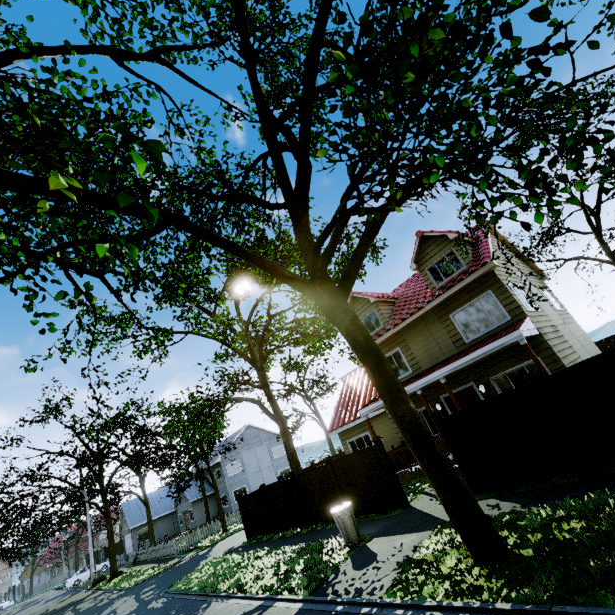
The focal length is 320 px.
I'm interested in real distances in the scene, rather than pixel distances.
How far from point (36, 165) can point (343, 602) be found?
847cm

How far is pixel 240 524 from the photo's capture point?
2632 centimetres

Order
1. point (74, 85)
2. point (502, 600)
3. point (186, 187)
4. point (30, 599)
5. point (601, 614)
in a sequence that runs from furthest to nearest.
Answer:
point (30, 599), point (74, 85), point (186, 187), point (502, 600), point (601, 614)

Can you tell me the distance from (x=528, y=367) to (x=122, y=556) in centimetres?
4679

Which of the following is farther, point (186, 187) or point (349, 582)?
point (186, 187)

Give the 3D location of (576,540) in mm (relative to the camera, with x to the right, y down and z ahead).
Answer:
(4053, 3504, 4837)

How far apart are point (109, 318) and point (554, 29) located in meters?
23.0

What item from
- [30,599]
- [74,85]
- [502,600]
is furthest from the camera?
[30,599]

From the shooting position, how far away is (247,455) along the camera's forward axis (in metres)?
42.4

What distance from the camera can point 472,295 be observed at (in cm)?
1349

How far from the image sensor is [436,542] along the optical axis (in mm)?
6801

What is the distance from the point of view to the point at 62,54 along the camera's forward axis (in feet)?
31.4

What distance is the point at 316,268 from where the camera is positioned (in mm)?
6566

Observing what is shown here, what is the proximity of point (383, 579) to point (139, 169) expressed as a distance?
8116 millimetres

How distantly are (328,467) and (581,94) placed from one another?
15.4 meters

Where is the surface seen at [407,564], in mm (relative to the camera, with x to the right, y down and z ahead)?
(2042, 5229, 6544)

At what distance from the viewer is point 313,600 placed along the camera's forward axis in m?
6.89

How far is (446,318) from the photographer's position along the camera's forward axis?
47.0ft

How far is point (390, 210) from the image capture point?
7.23 meters

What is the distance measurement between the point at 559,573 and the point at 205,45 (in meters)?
16.3

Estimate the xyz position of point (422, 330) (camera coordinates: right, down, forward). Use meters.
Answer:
(5.47, 1.08, 15.18)

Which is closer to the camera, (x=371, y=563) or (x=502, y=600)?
(x=502, y=600)
